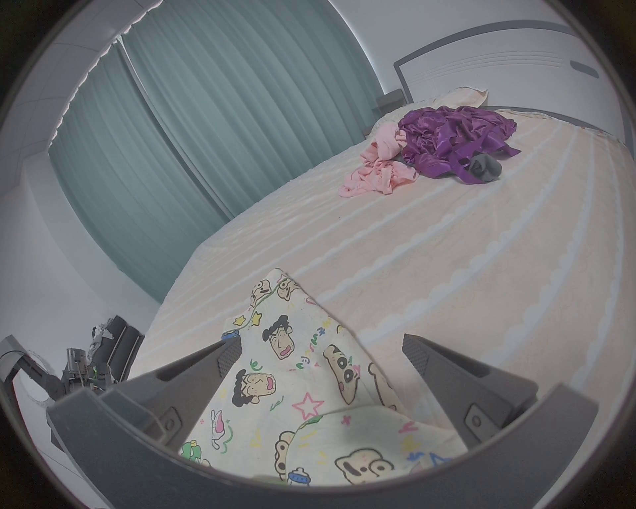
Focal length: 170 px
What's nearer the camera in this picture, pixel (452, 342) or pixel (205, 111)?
pixel (452, 342)
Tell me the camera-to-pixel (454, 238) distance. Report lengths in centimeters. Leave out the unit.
17.6
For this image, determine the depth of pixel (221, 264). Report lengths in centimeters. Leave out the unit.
53.3
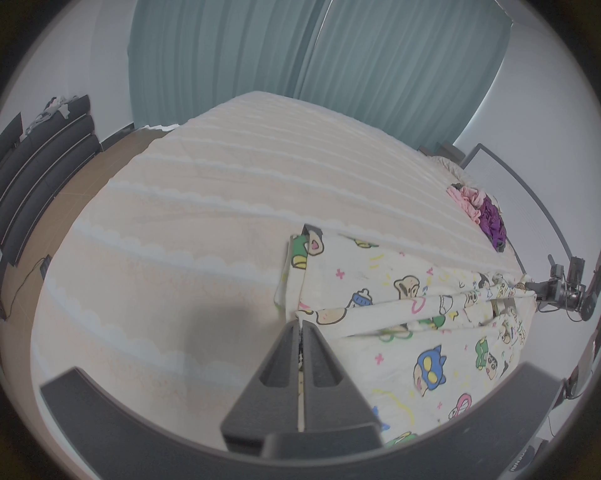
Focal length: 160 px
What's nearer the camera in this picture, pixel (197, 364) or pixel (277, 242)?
pixel (197, 364)
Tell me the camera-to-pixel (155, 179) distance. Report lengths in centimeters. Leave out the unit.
16.2
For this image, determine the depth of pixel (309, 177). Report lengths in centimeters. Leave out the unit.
24.9
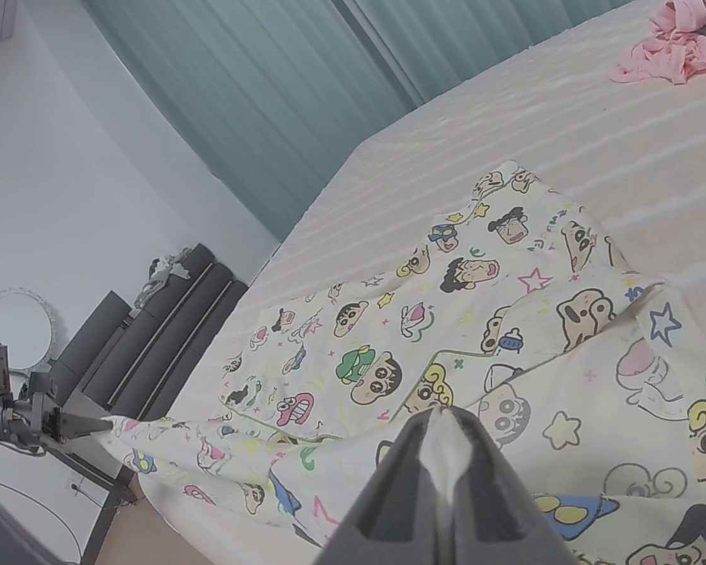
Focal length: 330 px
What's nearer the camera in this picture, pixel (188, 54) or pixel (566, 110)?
pixel (566, 110)
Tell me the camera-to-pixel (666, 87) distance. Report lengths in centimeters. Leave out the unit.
25.5
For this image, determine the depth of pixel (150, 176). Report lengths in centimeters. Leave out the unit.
204.2
